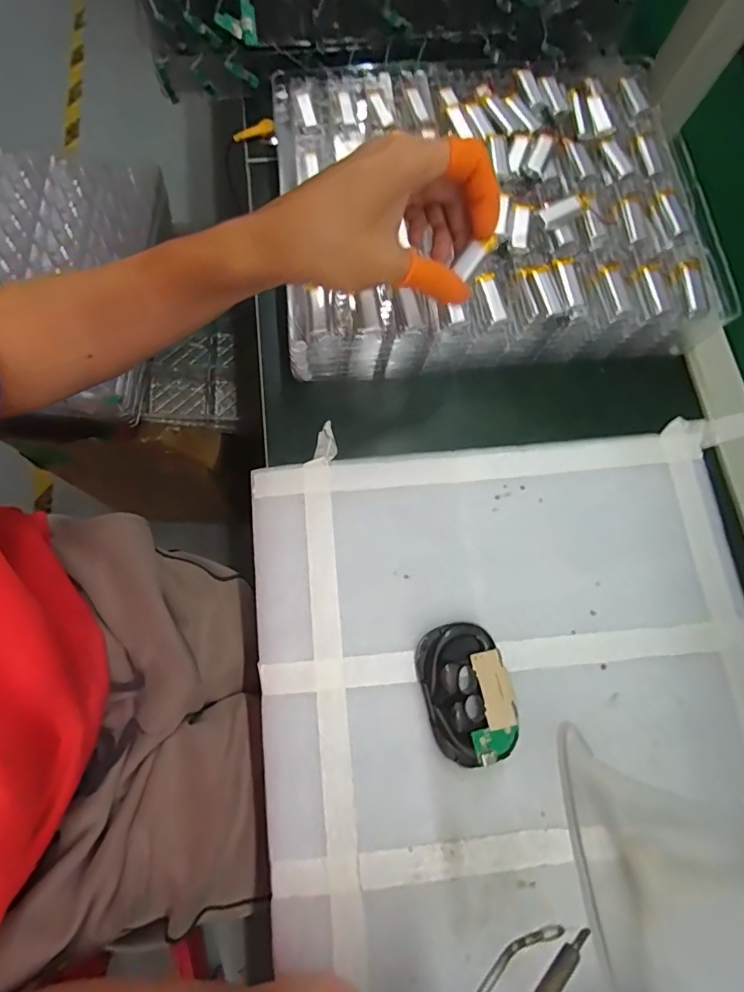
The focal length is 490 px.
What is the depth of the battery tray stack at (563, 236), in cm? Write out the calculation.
Opposite edges: (288, 292), (736, 292)
True size ≈ 36.5 cm
Apparent size = 736 - 288 = 448 px
Distance from the camera = focal length · true size / apparent size = 490 · 36.5 / 448 = 39.9 cm
